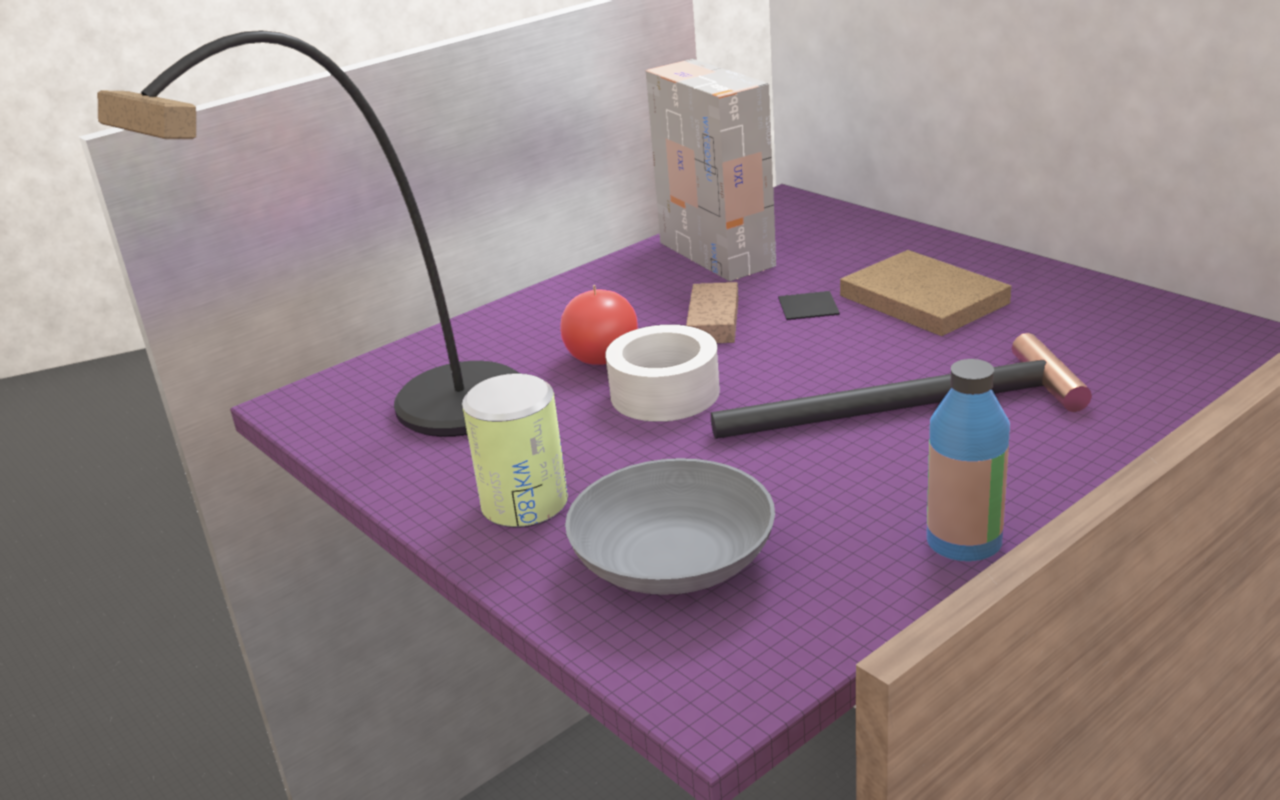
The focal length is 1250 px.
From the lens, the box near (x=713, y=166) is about 138 cm away.
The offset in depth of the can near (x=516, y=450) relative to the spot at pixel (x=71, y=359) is -247 cm.
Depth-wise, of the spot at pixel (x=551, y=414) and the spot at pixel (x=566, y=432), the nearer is the spot at pixel (x=551, y=414).
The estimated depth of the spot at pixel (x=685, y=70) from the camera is 143 cm.
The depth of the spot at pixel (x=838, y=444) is 111 cm.
